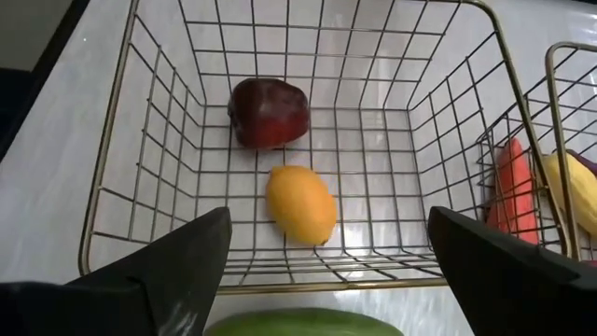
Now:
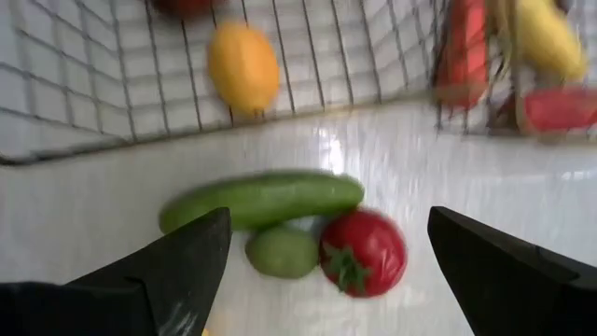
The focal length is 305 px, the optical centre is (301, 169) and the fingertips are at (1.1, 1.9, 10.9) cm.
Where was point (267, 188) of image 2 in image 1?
[314, 329]
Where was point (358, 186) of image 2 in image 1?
[399, 332]
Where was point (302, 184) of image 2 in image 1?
[349, 331]
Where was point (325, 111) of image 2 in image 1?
[372, 254]
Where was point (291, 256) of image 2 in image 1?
out of view
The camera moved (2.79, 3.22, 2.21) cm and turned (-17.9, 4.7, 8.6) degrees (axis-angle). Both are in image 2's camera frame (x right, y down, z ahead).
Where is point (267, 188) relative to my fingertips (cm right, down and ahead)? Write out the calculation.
Match in image 1: (314, 329)
Lens distortion: small
With the camera's turn undone = (314, 329) rotated by (17.9, -4.7, -8.6) degrees = (303, 220)
Parallax in x = 303 − 267 = 36 px
Pixels from centre = 303 − 301 = 2 px
Depth = (focal length × move right − pixels from centre × move ahead) ÷ parallax = (305 × 2.79 − 2 × 2.21) ÷ 36 = (850.95 − 4.42) ÷ 36 = 846.53 ÷ 36 = 23.5 cm
Right of the camera = (x − centre x) × depth ÷ focal length = (267 − 301) × 23.5 ÷ 305 = -2.6 cm
Down from the camera = (y − centre y) × depth ÷ focal length = (188 − 169) × 23.5 ÷ 305 = 1.5 cm
Offset = (right, down, depth) − fingertips = (-2.6, 1.5, 23.5) − (1.1, 1.9, 10.9) = (-3.7, -0.4, 12.6) cm
Would closing now pinch that exact spot? no
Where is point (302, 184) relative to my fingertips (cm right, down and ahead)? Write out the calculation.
Match in image 1: (349, 331)
Lens distortion: small
With the camera's turn undone = (349, 331) rotated by (17.9, -4.7, -8.6) degrees = (334, 216)
Parallax in x = 334 − 302 = 32 px
Pixels from centre = 334 − 301 = 33 px
Depth = (focal length × move right − pixels from centre × move ahead) ÷ parallax = (305 × 2.79 − 33 × 2.21) ÷ 32 = (850.95 − 72.93) ÷ 32 = 778.02 ÷ 32 = 24.3 cm
Right of the camera = (x − centre x) × depth ÷ focal length = (302 − 301) × 24.3 ÷ 305 = 0.1 cm
Down from the camera = (y − centre y) × depth ÷ focal length = (184 − 169) × 24.3 ÷ 305 = 1.2 cm
Offset = (right, down, depth) − fingertips = (0.1, 1.2, 24.3) − (1.1, 1.9, 10.9) = (-1.0, -0.7, 13.4) cm
Would closing now pinch that exact spot? no
